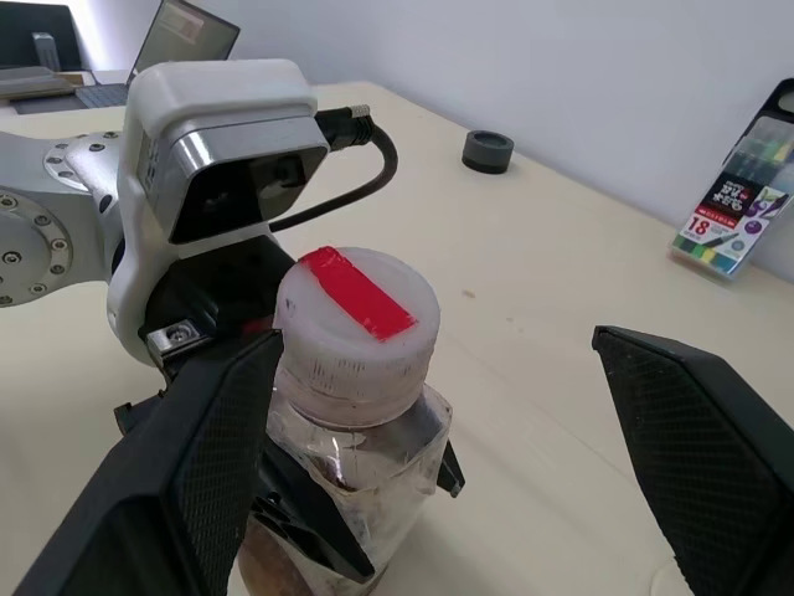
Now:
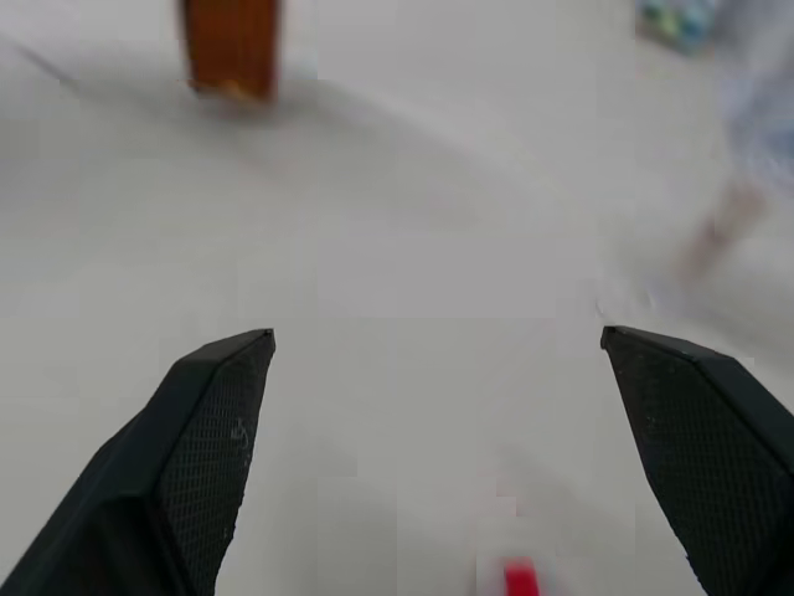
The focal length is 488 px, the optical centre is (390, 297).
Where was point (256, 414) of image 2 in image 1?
on the gripper
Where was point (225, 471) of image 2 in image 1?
on the gripper
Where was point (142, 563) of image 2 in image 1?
on the gripper
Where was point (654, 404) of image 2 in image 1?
on the gripper
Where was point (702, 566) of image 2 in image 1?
on the gripper
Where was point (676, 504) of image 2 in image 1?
on the gripper
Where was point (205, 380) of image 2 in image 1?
on the gripper
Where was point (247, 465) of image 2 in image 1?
on the gripper
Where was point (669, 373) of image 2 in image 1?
on the gripper
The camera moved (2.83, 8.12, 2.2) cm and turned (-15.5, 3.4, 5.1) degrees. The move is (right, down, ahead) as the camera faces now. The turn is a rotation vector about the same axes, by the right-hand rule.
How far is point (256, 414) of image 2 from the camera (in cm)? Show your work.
In image 1: it moves with the camera, so can't triangulate
Depth by eye ≈ 9.1 cm
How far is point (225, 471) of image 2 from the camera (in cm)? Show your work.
In image 1: it moves with the camera, so can't triangulate
Depth by eye ≈ 7.4 cm
